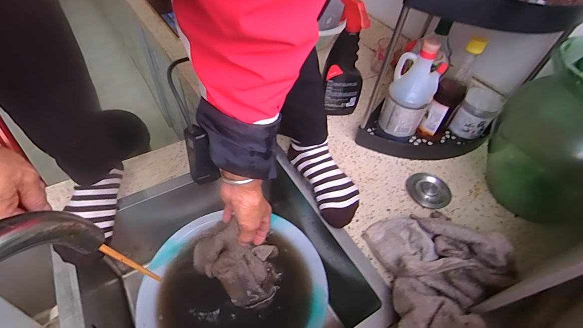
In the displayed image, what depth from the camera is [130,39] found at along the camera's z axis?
5.793ft

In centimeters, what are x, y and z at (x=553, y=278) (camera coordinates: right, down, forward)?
(28.1, 12.3, 32.7)

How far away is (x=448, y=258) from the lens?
428mm

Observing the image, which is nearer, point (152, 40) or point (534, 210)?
point (534, 210)

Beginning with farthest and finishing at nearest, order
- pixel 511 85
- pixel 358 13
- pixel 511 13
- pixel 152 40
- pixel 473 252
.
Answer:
pixel 152 40 → pixel 511 85 → pixel 358 13 → pixel 473 252 → pixel 511 13

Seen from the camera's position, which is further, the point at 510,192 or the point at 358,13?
the point at 510,192

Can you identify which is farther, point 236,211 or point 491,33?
point 491,33

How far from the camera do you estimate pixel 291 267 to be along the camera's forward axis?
1.994ft

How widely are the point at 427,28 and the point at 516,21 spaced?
24.1cm

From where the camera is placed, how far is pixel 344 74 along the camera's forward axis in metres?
0.65

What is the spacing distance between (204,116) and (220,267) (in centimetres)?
32.1

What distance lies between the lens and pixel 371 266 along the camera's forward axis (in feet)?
1.62

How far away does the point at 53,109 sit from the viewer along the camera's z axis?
403 mm

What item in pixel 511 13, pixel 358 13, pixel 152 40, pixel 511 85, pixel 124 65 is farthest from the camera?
pixel 124 65

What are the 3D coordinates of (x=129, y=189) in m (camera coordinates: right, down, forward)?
(-0.301, 0.047, 0.566)

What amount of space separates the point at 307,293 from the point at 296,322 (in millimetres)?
53

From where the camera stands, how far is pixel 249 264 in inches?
23.07

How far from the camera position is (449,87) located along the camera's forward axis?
56.8 centimetres

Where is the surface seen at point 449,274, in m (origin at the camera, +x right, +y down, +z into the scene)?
(0.219, 0.154, 0.424)

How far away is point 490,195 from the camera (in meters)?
0.60

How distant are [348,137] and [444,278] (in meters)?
0.34

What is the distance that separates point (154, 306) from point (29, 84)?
0.40 m

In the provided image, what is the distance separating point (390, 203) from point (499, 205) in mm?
208
